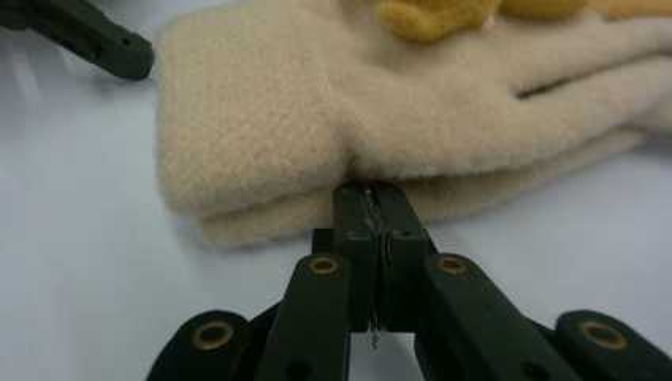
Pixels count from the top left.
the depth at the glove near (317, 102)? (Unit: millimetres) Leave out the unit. 103
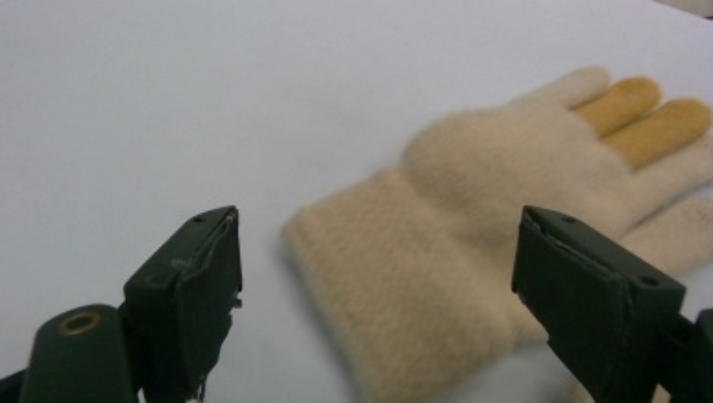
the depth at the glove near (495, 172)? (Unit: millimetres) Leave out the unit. 148
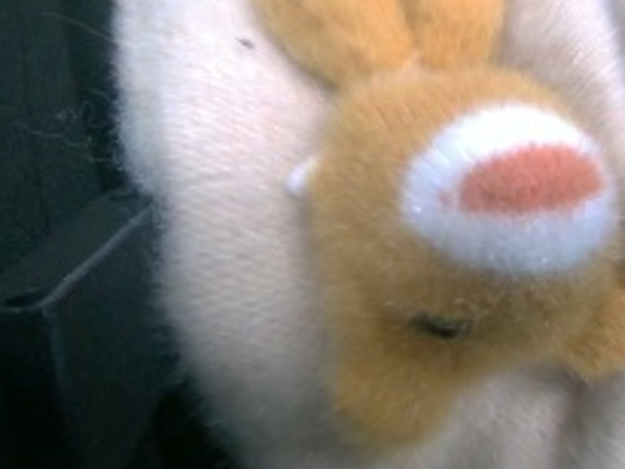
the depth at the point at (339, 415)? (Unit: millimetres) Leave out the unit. 80
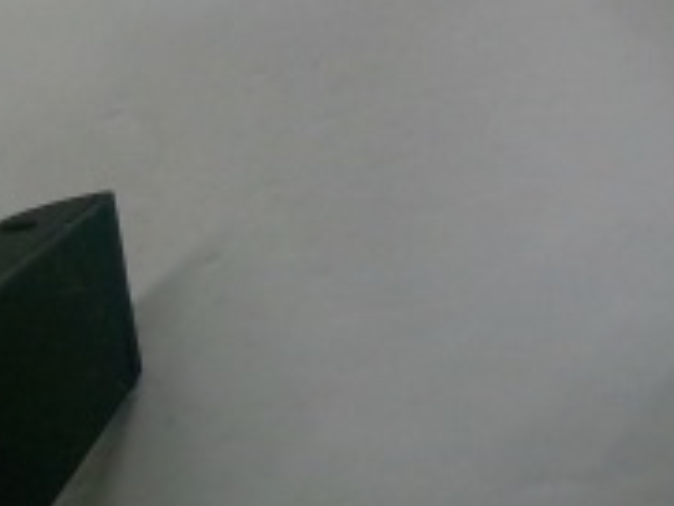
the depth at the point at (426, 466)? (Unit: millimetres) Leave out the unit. 93
